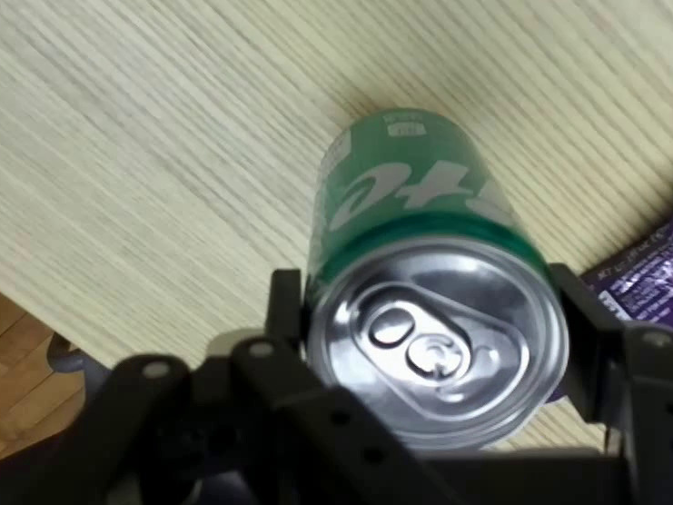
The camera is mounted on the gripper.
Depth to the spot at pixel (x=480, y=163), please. About 18.1 cm from the camera.
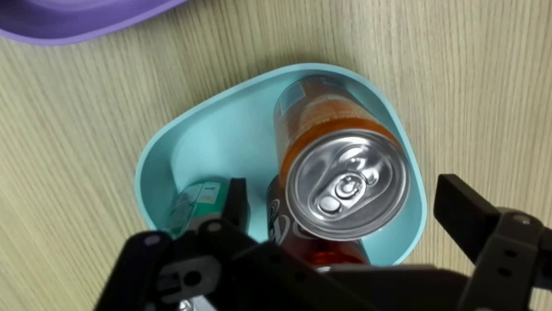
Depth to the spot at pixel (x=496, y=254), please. About 8.9 cm from the camera.
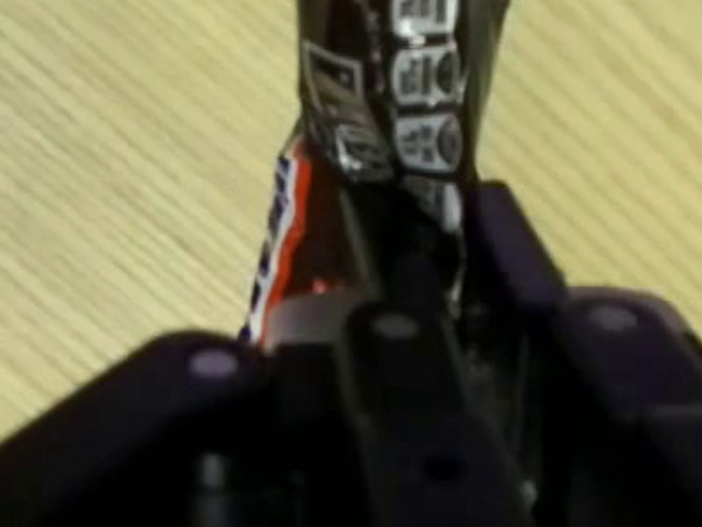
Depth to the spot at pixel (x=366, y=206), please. About 15.3 cm from the camera.
